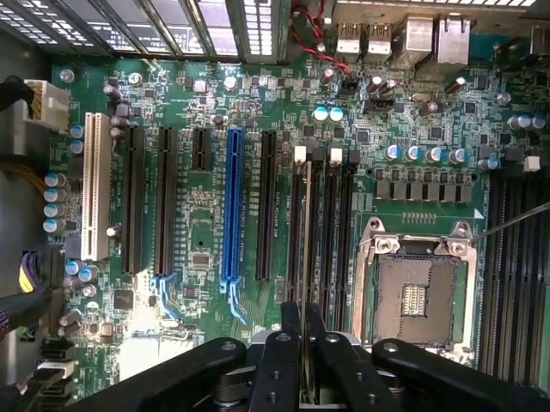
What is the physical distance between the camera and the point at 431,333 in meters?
0.21

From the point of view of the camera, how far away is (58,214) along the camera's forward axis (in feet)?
0.66

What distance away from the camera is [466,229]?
0.693ft

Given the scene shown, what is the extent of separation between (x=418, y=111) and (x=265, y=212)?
114 millimetres

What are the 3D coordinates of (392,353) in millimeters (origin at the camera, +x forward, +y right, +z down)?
(98, 34, 42)

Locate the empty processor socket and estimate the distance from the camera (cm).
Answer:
(416, 291), 21.1 cm

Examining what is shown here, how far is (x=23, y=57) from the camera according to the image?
0.631 feet

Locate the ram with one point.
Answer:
(307,197)

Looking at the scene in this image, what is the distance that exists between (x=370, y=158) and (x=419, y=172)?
32 millimetres

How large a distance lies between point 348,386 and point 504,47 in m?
0.22

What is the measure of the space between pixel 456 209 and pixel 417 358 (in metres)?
0.14

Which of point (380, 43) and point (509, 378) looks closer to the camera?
point (380, 43)

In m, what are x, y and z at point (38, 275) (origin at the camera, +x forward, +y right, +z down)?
(0.177, -0.125, 0.035)

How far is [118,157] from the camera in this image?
0.680 feet

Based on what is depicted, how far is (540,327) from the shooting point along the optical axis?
0.21m

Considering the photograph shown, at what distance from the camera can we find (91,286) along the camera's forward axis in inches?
8.24

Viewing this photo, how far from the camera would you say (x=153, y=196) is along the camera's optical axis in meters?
0.21
